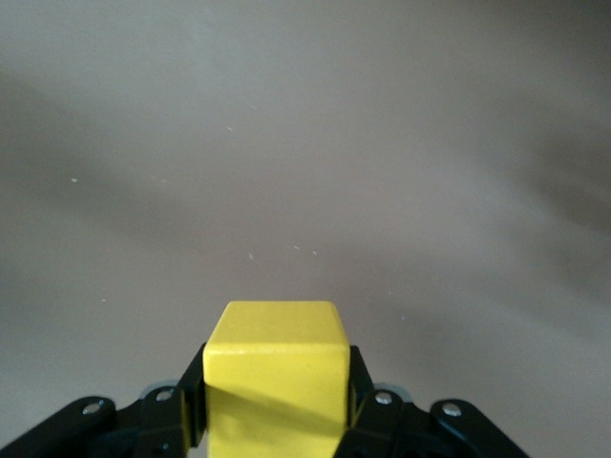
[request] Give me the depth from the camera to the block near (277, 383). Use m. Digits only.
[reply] 0.131
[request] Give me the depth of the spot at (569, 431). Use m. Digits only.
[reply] 0.461
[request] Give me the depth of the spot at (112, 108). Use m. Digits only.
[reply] 0.403
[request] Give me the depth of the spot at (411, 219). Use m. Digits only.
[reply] 0.414
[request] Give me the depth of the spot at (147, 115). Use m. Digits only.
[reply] 0.403
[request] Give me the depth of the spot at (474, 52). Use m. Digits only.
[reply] 0.376
